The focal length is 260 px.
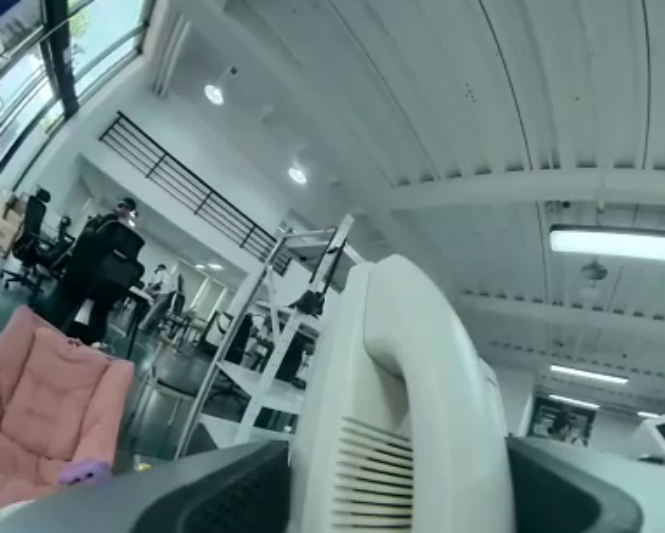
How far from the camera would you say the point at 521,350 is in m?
3.74

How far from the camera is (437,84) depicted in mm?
1337

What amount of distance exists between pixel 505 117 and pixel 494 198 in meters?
0.55

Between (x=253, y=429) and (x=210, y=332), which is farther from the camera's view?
(x=210, y=332)

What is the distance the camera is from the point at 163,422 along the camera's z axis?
1738mm

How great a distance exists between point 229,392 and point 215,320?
3.50m

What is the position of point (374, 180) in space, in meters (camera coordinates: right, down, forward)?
(0.329, -0.721, 2.170)

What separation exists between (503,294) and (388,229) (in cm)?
171.4

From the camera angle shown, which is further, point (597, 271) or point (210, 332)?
point (210, 332)

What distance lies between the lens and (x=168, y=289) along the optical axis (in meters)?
4.68

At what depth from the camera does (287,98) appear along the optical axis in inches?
65.67

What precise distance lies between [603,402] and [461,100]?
5838 mm

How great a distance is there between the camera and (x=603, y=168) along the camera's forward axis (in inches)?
40.17

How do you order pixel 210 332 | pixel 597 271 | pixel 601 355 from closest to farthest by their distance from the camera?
1. pixel 597 271
2. pixel 601 355
3. pixel 210 332

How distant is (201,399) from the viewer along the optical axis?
1.40 metres

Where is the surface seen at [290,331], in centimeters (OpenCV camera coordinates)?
(-19.2, 28.3, 116.5)

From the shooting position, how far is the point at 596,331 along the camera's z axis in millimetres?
2154

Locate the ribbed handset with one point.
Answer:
(398, 443)
